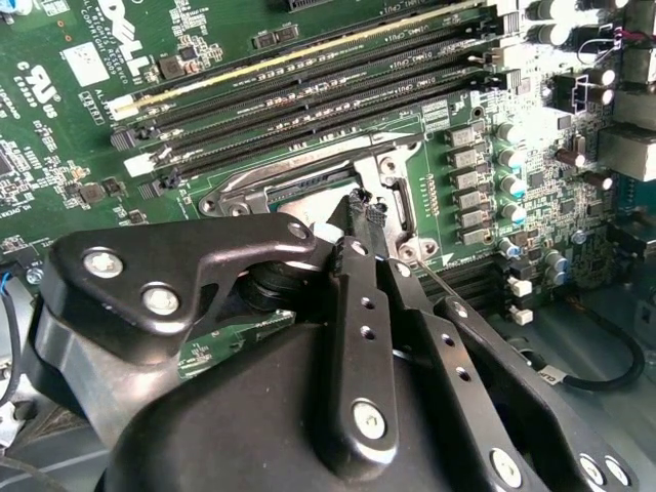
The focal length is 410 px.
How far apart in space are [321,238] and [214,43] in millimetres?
89

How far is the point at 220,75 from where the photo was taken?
0.514 feet

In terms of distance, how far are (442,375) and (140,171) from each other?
0.129 m

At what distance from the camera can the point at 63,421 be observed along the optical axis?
0.809ft

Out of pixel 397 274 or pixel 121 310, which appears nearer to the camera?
pixel 121 310

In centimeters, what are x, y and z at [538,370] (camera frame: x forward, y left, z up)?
(20.6, -10.8, -6.5)

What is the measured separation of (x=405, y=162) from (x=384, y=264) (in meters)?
0.074

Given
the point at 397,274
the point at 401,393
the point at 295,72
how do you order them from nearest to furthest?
the point at 401,393 < the point at 397,274 < the point at 295,72

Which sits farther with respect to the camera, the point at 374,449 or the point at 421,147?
the point at 421,147

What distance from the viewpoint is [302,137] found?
0.561 ft

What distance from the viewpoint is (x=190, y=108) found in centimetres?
15.9

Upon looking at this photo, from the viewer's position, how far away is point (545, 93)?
7.07 inches

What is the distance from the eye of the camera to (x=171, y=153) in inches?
6.44

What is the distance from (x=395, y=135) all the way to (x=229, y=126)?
7.1 cm

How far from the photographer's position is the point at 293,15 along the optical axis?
0.152m

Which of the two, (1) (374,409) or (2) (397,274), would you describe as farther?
(2) (397,274)

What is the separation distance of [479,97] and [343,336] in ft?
0.461

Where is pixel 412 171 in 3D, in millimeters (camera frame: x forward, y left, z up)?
(187, -40, 33)

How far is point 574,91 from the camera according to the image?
172 mm

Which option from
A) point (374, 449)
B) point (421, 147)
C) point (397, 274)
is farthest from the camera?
point (421, 147)

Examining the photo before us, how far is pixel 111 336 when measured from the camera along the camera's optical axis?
0.223ft

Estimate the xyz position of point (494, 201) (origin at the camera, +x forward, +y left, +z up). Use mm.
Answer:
(200, -83, 21)

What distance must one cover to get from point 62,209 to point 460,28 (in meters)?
0.182
